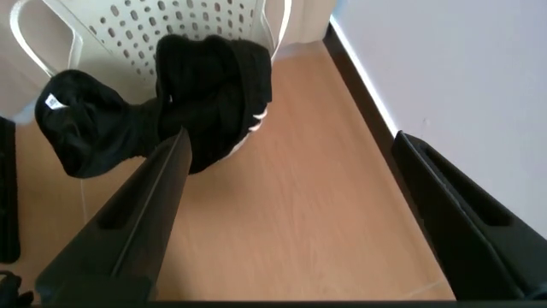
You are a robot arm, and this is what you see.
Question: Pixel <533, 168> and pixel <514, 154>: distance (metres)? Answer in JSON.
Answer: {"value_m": 0.033}

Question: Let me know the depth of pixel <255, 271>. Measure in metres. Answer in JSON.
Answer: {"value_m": 0.686}

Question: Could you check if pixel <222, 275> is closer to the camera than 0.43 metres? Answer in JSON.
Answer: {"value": false}

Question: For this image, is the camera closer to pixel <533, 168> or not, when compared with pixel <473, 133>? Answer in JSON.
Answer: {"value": true}

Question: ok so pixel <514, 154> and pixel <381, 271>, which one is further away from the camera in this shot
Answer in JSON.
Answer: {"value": "pixel <381, 271>"}

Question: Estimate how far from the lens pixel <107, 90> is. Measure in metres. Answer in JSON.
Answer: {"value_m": 0.450}

